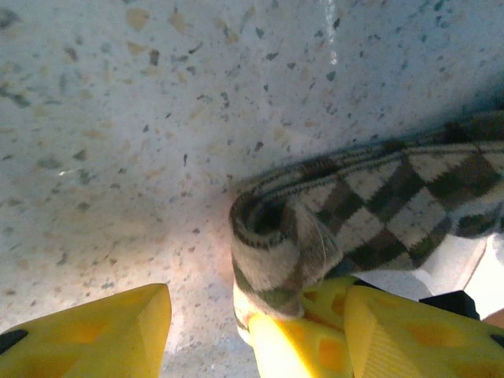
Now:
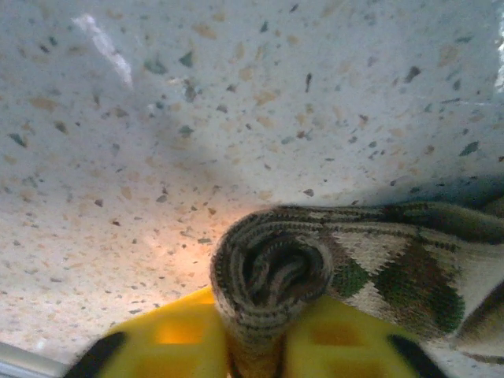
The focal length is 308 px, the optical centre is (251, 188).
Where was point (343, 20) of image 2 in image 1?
[206, 119]
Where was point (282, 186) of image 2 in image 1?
[173, 230]
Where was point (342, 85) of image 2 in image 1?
[211, 158]
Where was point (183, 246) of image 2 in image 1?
[87, 294]
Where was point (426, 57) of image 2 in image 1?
[266, 136]
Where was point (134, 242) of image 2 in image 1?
[33, 304]
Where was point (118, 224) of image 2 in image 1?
[14, 292]
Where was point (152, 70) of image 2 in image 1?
[46, 166]
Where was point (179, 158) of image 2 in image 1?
[78, 227]
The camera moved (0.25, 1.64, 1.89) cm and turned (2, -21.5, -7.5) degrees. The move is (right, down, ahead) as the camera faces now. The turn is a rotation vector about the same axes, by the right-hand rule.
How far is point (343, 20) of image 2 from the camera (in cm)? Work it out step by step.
In image 1: (206, 119)
Lens distortion: small
Corrected for the turn = (206, 119) rotated by (-2, 21.5, 7.5) degrees = (332, 131)
Shift in y = 131 - 20 = 111 px
Pixels from centre = 131 - 188 = -57 px
Depth = (focal length * move down - pixels from centre * move ahead) / shift = (308 * 1.64 - (-57) * 1.89) / 111 = (505.12 - (-107.73)) / 111 = 612.85 / 111 = 5.5 cm
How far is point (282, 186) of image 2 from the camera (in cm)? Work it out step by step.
In image 1: (173, 230)
Lens distortion: small
Corrected for the turn = (173, 230) rotated by (-2, 21.5, 7.5) degrees = (285, 237)
Shift in y = 237 - 186 = 51 px
Pixels from centre = 237 - 188 = 49 px
Depth = (focal length * move down - pixels from centre * move ahead) / shift = (308 * 1.64 - 49 * 1.89) / 51 = (505.12 - 92.61) / 51 = 412.51 / 51 = 8.1 cm
